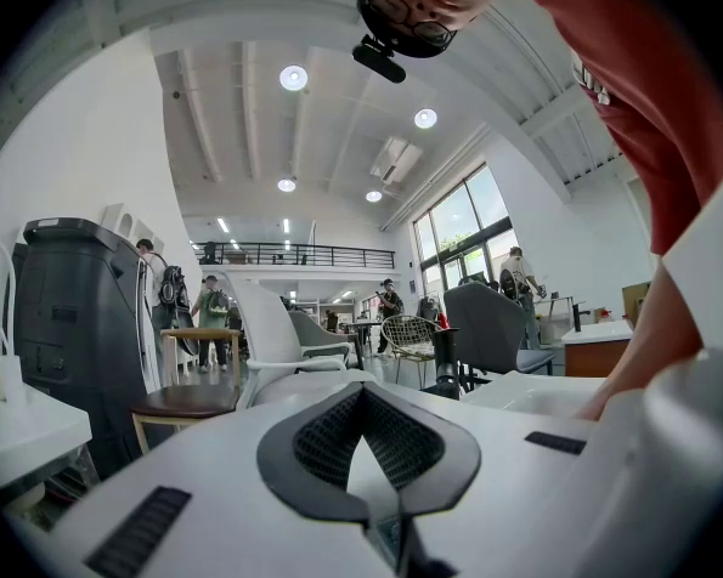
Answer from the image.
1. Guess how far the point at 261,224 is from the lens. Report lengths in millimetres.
5861
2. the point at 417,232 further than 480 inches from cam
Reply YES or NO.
NO
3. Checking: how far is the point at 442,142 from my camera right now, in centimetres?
418.7
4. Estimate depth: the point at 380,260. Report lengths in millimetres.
7285
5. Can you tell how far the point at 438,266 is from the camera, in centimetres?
575.8
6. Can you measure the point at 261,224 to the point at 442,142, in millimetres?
6371
